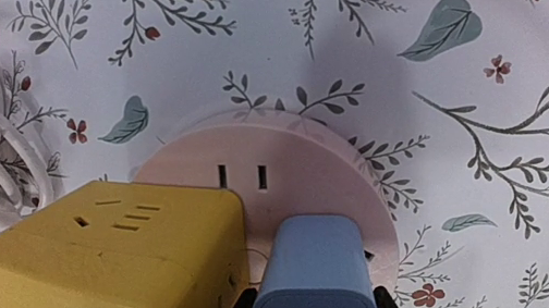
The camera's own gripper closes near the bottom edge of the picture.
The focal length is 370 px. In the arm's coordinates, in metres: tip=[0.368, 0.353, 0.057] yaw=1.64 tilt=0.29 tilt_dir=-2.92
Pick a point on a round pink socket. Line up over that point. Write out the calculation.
Round pink socket: pixel (287, 164)
Where the gripper would land: (314, 304)
Gap right in the picture ≈ -0.009 m
Gap up in the picture ≈ 0.035 m
Picture right, in the arm's axes = (cos(yaw), sin(yaw)) = (cos(1.64), sin(1.64)) = (-0.069, 0.998)
Picture up, in the arm's axes = (-sin(yaw), cos(yaw)) = (-0.998, -0.069)
Move = gap right × picture right + gap up × picture up = -0.009 × (-0.069, 0.998) + 0.035 × (-0.998, -0.069) = (-0.034, -0.011) m
Target = tip + move = (0.368, 0.353) + (-0.034, -0.011) = (0.334, 0.342) m
Distance to move = √((-0.034)² + (-0.011)²) = 0.036 m
Lined up before the move (within 0.02 m)? 0.036 ≥ 0.02, so no
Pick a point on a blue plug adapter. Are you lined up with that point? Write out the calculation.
Blue plug adapter: pixel (315, 300)
Where the gripper would land: (314, 304)
Gap right in the picture ≈ 0.001 m
Gap up in the picture ≈ 0.017 m
Picture right, in the arm's axes = (cos(yaw), sin(yaw)) = (cos(1.64), sin(1.64)) = (-0.069, 0.998)
Picture up, in the arm's axes = (-sin(yaw), cos(yaw)) = (-0.998, -0.069)
Move = gap right × picture right + gap up × picture up = 0.001 × (-0.069, 0.998) + 0.017 × (-0.998, -0.069) = (-0.017, 0.000) m
Target = tip + move = (0.368, 0.353) + (-0.017, 0.000) = (0.351, 0.353) m
Distance to move = √((-0.017)² + 0.000²) = 0.017 m
Lined up (within 0.02 m)? 0.017 < 0.02, so yes
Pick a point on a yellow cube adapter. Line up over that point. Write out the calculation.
Yellow cube adapter: pixel (107, 273)
Where the gripper would land: (314, 304)
Gap right in the picture ≈ -0.040 m
Gap up in the picture ≈ 0.025 m
Picture right, in the arm's axes = (cos(yaw), sin(yaw)) = (cos(1.64), sin(1.64)) = (-0.069, 0.998)
Picture up, in the arm's axes = (-sin(yaw), cos(yaw)) = (-0.998, -0.069)
Move = gap right × picture right + gap up × picture up = -0.040 × (-0.069, 0.998) + 0.025 × (-0.998, -0.069) = (-0.022, -0.042) m
Target = tip + move = (0.368, 0.353) + (-0.022, -0.042) = (0.346, 0.311) m
Distance to move = √((-0.022)² + (-0.042)²) = 0.047 m
Lined up before the move (within 0.02 m)? 0.047 ≥ 0.02, so no
